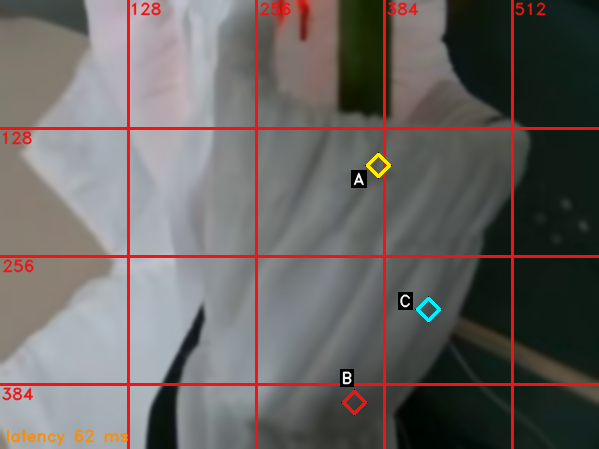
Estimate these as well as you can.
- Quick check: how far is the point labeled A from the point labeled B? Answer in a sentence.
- It's about 0.034 metres.
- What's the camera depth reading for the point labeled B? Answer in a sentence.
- I'd say 0.085 metres.
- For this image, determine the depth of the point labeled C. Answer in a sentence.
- Its depth is about 0.094 metres.
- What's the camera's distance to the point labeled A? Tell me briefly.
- Somewhere near 0.088 metres.
